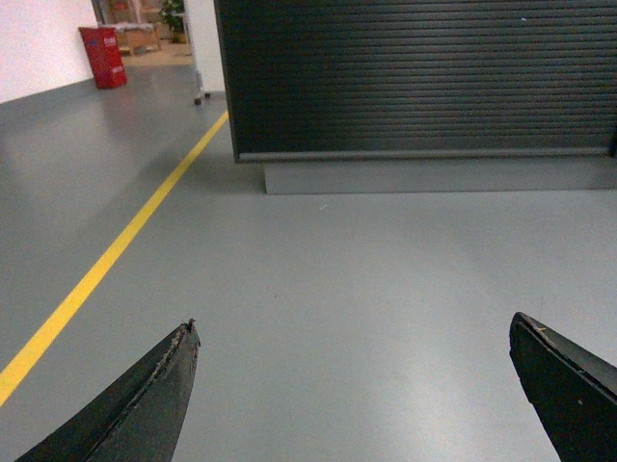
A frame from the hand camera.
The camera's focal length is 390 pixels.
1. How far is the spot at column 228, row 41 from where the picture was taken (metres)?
Depth: 1.21 m.
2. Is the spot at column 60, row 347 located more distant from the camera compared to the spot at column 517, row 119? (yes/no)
no
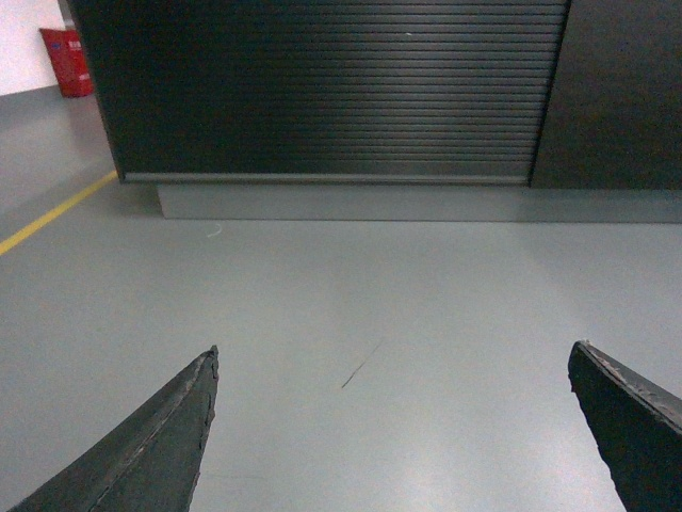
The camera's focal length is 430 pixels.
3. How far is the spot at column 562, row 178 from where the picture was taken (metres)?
Depth: 1.34 m.
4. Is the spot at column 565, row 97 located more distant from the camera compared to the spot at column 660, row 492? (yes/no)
yes
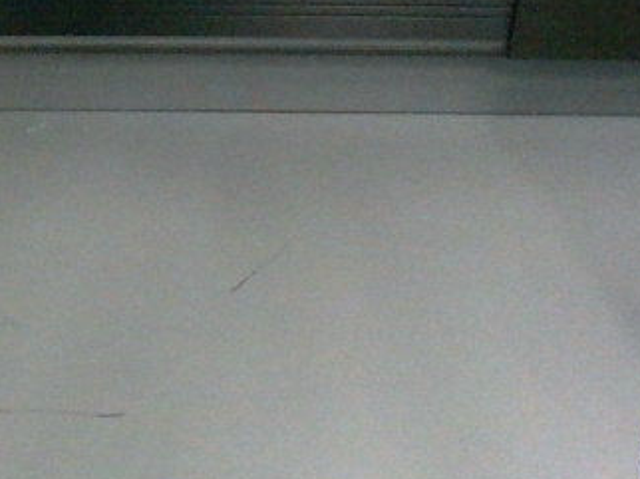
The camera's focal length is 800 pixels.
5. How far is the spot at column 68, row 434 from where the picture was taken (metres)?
Depth: 0.93 m.
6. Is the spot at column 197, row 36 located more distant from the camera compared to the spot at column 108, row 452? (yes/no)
yes
